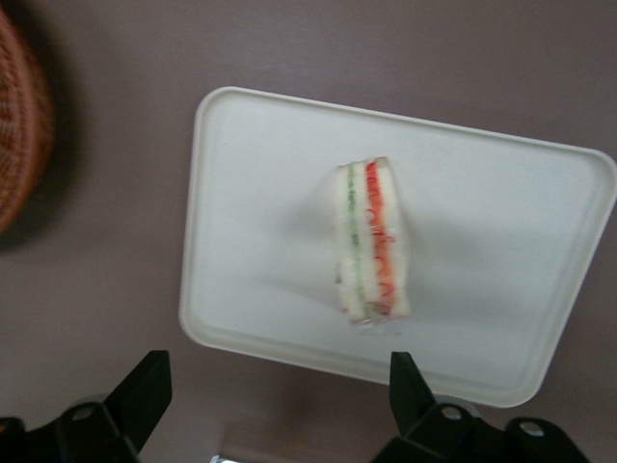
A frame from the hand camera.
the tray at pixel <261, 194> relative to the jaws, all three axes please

0.035 meters to the left, 0.059 meters up and 0.215 meters forward

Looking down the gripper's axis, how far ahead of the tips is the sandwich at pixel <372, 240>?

0.155 meters

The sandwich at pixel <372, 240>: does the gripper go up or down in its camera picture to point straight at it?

up

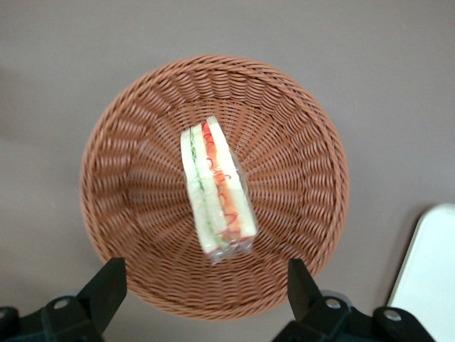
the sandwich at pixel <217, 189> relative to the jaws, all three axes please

0.002 meters to the right, 0.024 meters up and 0.092 meters forward

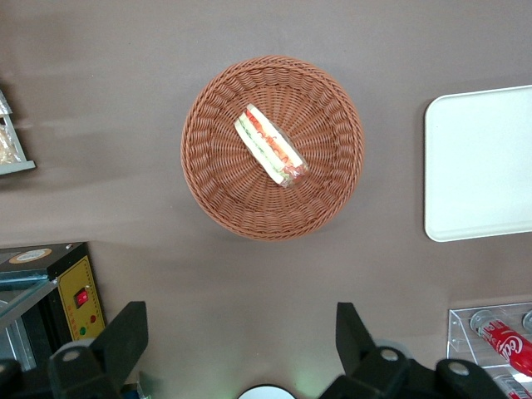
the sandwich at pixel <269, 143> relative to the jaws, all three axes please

0.016 meters to the right, 0.088 meters up and 0.326 meters forward

